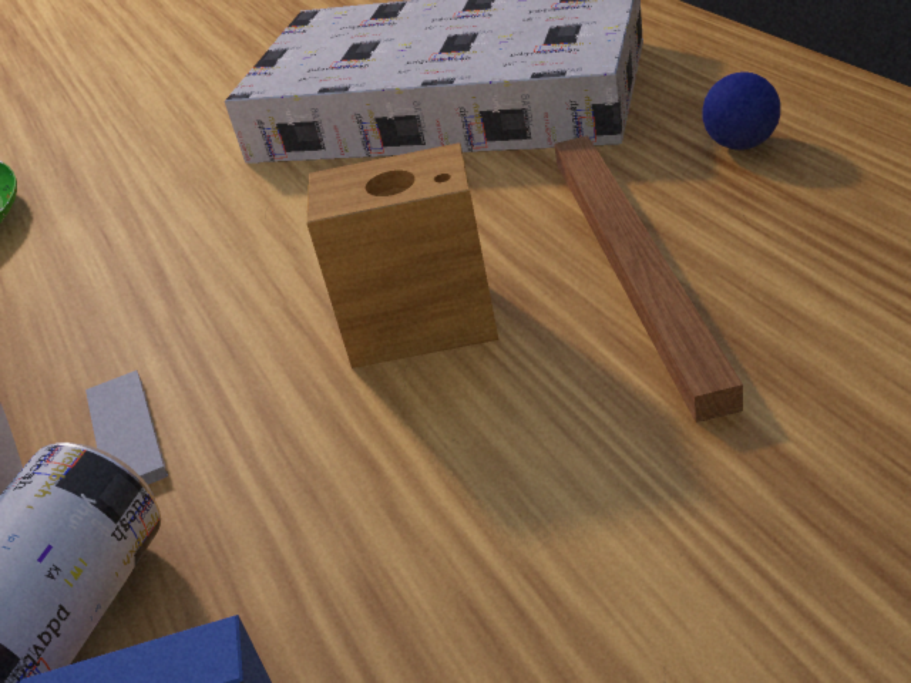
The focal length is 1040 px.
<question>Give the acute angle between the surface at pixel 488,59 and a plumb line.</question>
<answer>around 90 degrees</answer>
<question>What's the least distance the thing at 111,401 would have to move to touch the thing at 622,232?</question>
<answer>around 210mm</answer>
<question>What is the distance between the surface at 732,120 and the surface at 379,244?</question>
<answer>around 213mm</answer>
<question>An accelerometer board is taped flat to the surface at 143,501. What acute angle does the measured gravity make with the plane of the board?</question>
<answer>around 11 degrees</answer>
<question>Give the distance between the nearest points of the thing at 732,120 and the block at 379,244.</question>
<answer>around 150mm</answer>
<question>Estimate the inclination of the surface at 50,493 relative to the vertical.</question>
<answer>around 74 degrees</answer>
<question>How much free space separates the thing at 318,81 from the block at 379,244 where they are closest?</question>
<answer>around 132mm</answer>
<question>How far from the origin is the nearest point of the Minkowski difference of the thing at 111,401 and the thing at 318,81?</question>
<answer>around 203mm</answer>
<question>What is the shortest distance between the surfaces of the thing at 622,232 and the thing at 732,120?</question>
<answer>around 57mm</answer>
